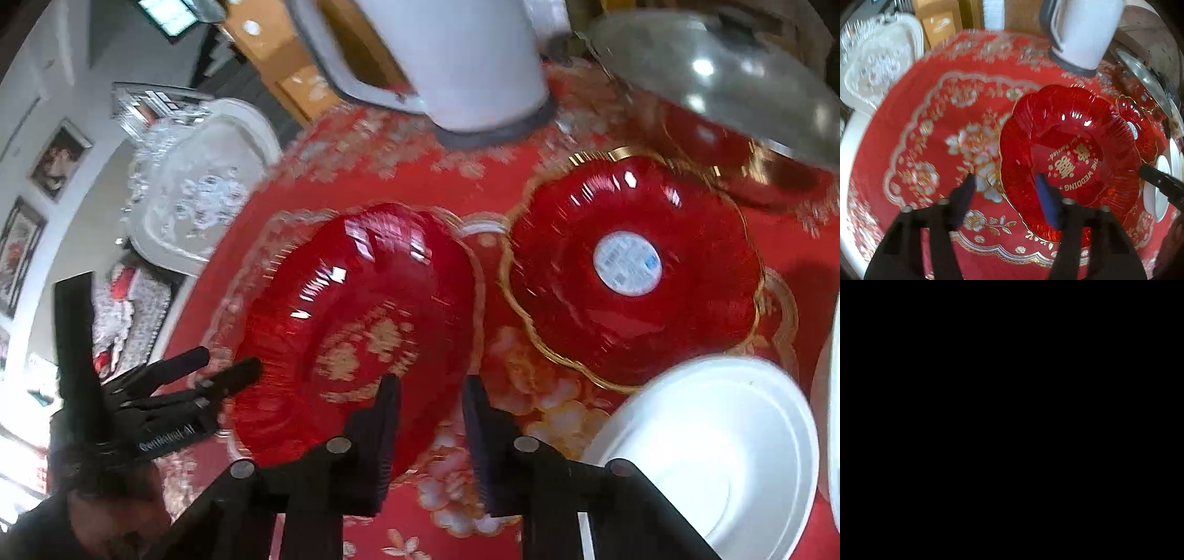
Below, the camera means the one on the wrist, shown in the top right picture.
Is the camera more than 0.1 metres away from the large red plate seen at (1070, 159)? yes
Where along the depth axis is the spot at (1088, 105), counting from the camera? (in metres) 0.159 metres
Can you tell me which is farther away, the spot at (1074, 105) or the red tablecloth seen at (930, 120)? the red tablecloth seen at (930, 120)
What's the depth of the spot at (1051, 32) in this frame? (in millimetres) 169 millimetres
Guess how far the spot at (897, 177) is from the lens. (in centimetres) 15.0 centimetres
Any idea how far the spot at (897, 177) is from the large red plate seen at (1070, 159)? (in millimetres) 259 millimetres
